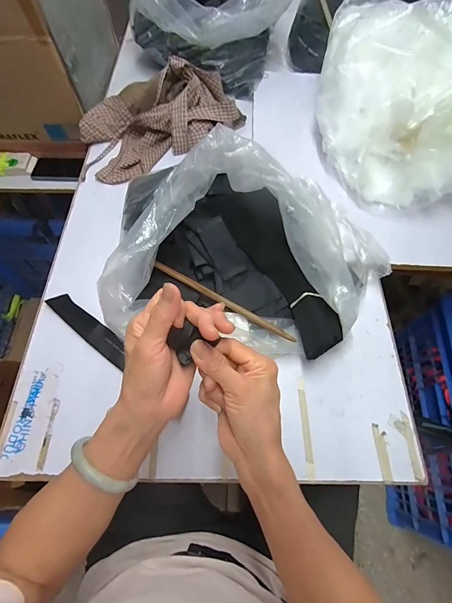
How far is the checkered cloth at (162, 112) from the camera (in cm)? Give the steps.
Edge pixels: (81, 176), (235, 102)
Real size ≈ 39.3 cm
Size in the image = √((235 - 81)² + (176 - 102)²) = 171 px
Focal length ≈ 310 px
Distance = focal length · real size / size in the image = 310 · 39.3 / 171 = 71.2 cm
